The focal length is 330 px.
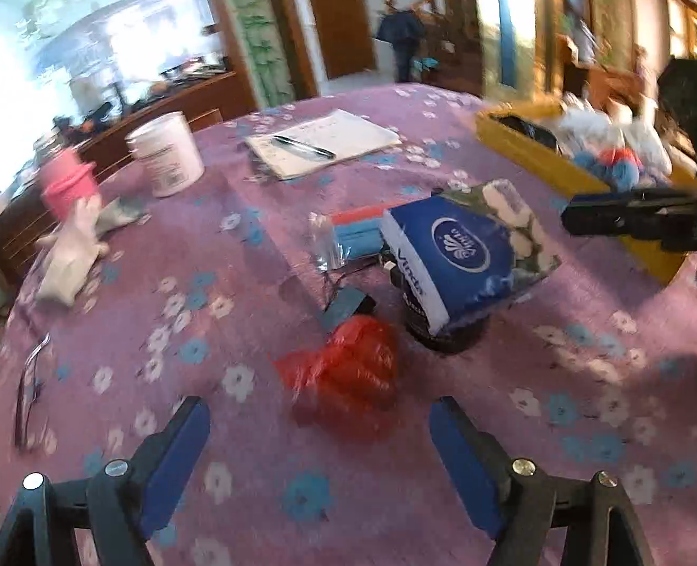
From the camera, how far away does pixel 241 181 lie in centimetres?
37.8

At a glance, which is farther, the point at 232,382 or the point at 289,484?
the point at 232,382

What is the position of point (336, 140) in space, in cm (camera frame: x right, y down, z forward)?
(-1.4, -19.9, 42.4)

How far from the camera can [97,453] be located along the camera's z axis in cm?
15.1

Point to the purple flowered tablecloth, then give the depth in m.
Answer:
[374, 537], 0.117 m

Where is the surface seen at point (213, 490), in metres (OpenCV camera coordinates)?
(-0.071, 0.111, 0.138)

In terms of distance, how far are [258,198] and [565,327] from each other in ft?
1.034

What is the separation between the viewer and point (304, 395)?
148 millimetres

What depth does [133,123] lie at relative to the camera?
0.791m

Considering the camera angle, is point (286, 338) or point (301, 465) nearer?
point (301, 465)

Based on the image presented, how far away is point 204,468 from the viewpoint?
0.147 meters

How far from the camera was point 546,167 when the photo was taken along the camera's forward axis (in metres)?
0.292

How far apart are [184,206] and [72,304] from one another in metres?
0.186

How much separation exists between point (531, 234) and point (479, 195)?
3.0cm

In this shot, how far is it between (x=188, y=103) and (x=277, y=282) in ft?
3.232

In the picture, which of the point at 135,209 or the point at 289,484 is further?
the point at 135,209

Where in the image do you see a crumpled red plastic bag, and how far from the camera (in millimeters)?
[348, 367], 149 millimeters

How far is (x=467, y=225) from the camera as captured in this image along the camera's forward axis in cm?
12.6

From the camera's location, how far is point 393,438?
0.497 feet
